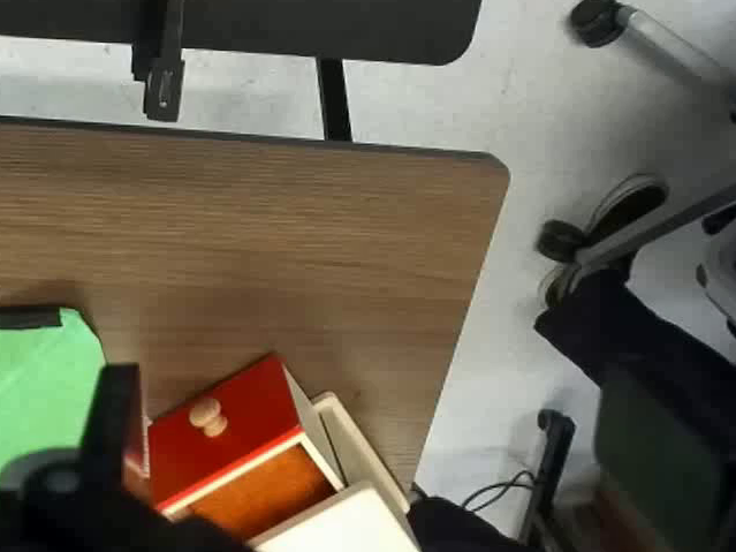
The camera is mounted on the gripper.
From where the picture was taken, point column 581, row 153 is about 139cm away.
The range from the camera to point column 295, row 379 is 62cm.
The z-distance from the camera to point column 583, row 25 is 126cm.
Measured in 3D, the distance from point column 583, row 25 to point column 403, row 202 is 80cm.
From where the picture was taken, point column 403, row 202 is about 57cm away.
Comparing how far point column 351, row 456 and point column 553, row 1 are from the camera, the farther is point column 553, row 1.
From where the picture was taken, point column 54, row 491 is about 10cm away.
